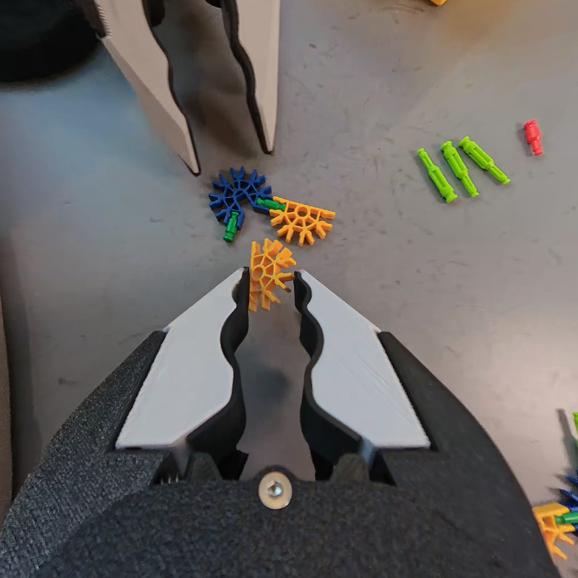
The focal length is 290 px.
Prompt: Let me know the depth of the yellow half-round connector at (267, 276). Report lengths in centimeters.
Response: 14.1 cm.

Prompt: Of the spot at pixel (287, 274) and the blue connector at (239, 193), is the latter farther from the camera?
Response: Yes.

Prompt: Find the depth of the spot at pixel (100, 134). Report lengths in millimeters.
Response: 186 mm.

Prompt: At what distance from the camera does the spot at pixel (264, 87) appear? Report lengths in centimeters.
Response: 15.4 cm.

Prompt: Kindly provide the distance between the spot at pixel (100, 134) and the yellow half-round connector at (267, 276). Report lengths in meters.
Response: 0.151 m.

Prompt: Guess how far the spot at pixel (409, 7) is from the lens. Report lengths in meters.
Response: 0.214 m.

